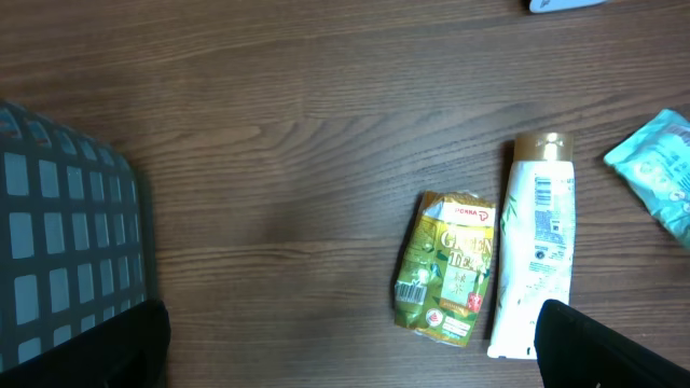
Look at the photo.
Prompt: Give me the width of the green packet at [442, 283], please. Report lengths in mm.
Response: around 74mm

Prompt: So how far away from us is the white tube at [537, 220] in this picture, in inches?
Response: around 12.0in

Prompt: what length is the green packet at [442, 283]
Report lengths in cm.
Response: around 12.8cm

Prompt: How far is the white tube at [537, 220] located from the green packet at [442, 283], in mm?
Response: around 100mm

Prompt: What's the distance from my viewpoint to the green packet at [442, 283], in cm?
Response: around 31.0cm

